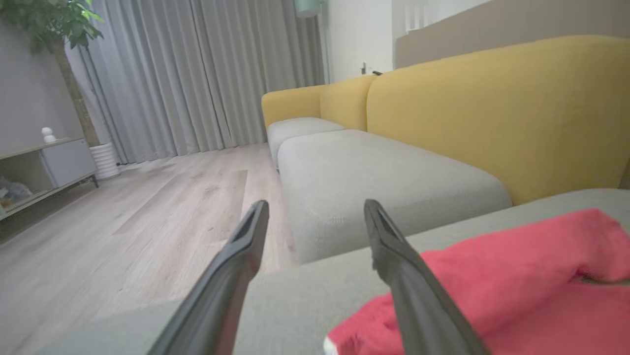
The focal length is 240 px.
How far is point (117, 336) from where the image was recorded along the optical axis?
0.267 meters

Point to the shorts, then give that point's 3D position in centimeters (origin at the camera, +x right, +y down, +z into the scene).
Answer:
(516, 266), at (18.8, 7.3, 21.7)

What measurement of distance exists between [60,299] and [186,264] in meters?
0.468

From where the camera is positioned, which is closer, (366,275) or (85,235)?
(366,275)

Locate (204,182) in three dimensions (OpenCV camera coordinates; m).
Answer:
(-0.928, -0.049, 2.022)

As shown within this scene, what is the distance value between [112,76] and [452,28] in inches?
143.50

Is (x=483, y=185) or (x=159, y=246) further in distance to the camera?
(x=159, y=246)

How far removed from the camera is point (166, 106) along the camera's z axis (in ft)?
10.131

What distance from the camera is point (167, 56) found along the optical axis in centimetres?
292.6

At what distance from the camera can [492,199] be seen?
616 mm

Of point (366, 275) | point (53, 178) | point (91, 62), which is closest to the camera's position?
point (366, 275)

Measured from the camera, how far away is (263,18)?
302.1 cm

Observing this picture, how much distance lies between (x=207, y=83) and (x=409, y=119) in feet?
9.587

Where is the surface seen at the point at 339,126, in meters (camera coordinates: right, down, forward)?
(0.195, -0.479, 1.872)

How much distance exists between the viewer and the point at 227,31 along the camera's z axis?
2983 mm

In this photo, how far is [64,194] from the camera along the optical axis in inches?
86.03

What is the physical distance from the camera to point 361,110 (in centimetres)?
160.1

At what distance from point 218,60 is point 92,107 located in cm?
163.0
